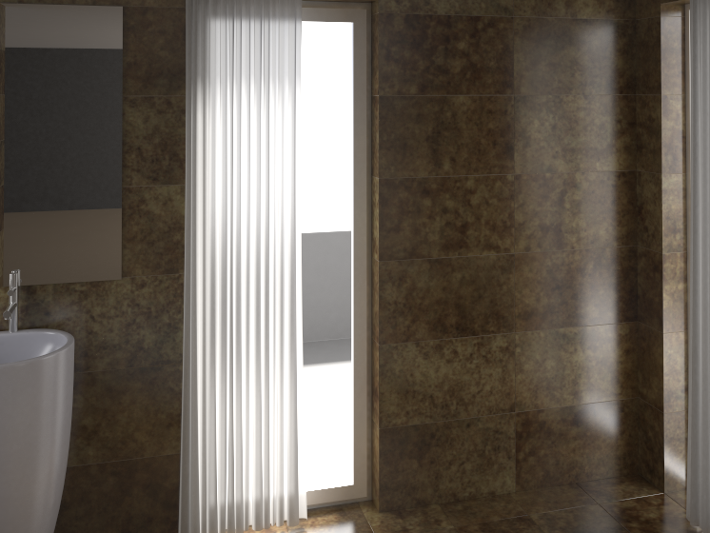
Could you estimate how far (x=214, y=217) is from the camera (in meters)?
3.38

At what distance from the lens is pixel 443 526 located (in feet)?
12.2

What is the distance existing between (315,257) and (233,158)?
2.88 m

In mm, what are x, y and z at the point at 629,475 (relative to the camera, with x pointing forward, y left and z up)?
(4124, -1293, -956)

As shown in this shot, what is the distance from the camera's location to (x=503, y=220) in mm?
3728

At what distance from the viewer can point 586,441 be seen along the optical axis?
4040 mm

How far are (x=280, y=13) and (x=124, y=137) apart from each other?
793mm

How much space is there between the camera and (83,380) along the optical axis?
343 cm

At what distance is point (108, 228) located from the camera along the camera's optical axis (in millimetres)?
3321

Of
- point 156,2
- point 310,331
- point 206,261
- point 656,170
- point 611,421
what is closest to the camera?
point 156,2

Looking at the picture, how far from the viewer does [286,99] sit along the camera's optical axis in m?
3.38

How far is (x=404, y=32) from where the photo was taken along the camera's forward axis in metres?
3.45

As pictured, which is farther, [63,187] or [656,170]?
[656,170]

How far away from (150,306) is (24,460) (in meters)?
0.69

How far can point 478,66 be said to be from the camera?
11.7 feet

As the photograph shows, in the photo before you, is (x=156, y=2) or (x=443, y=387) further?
(x=443, y=387)

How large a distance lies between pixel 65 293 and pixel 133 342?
33 centimetres

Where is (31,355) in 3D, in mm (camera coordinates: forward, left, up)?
(3289, 1203, -313)

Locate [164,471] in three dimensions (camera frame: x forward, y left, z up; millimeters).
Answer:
(3578, 752, -785)

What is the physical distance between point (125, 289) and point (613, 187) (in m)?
2.20

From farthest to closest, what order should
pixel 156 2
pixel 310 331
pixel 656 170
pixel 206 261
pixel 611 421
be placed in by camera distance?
pixel 310 331 → pixel 611 421 → pixel 656 170 → pixel 206 261 → pixel 156 2

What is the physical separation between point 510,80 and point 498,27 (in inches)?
9.8
